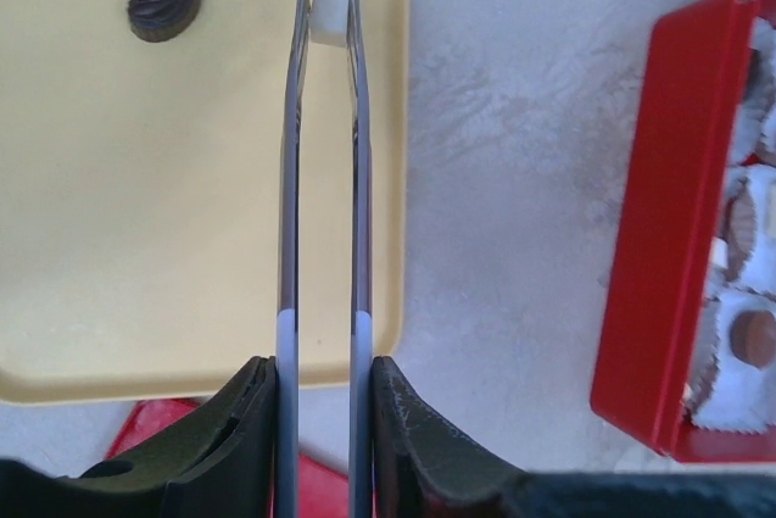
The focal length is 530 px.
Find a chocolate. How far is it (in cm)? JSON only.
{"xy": [753, 329], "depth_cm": 32.9}
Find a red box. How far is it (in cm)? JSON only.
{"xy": [699, 55], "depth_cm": 26.5}
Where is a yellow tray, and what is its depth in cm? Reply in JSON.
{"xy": [100, 134], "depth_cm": 25.0}
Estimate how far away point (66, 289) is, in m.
0.26
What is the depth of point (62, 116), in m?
0.25
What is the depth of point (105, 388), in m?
0.27
